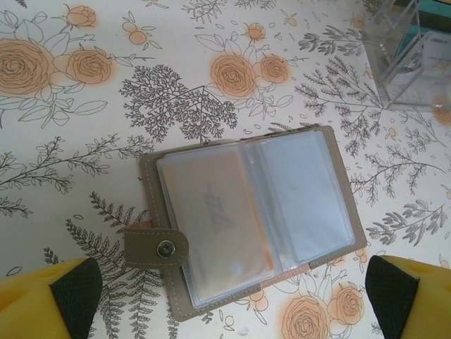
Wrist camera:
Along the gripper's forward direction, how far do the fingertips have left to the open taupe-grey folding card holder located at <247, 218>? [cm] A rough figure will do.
8cm
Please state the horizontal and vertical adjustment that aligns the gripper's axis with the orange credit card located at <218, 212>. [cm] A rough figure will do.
1cm to the left, 3cm down
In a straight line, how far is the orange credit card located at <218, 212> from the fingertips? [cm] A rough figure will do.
9cm
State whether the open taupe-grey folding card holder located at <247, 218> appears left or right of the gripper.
Right
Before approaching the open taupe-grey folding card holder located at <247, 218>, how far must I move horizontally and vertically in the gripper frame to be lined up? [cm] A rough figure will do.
1cm to the right, 4cm down
